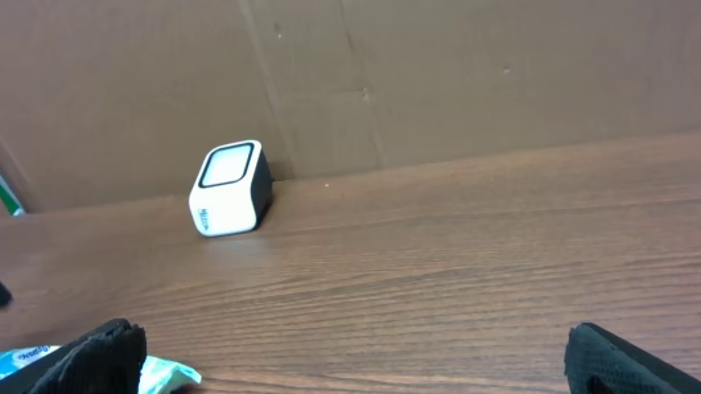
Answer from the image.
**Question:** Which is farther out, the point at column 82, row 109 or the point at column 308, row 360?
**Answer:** the point at column 82, row 109

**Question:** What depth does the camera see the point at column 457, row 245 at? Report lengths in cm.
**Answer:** about 43.2 centimetres

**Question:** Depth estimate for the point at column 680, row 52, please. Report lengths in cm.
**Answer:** about 48.3 centimetres

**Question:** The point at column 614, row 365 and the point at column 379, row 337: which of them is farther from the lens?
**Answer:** the point at column 379, row 337

